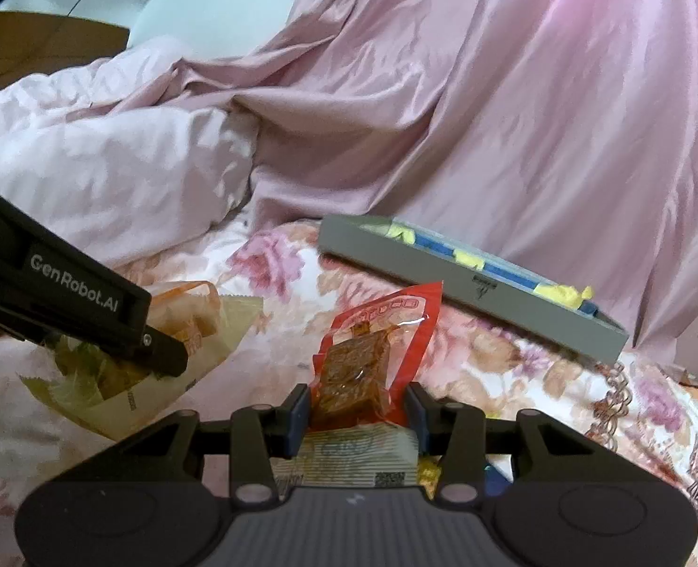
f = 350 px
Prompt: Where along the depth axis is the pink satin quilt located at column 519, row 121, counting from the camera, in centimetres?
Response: 54.1 centimeters

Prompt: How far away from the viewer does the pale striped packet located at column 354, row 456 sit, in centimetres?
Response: 12.0 centimeters

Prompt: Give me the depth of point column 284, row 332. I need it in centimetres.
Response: 34.1 centimeters

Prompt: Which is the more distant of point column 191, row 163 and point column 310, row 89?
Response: point column 310, row 89

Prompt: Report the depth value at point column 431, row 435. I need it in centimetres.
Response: 9.3 centimeters

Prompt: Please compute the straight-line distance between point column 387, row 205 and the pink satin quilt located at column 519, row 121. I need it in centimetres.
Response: 30.4 centimeters

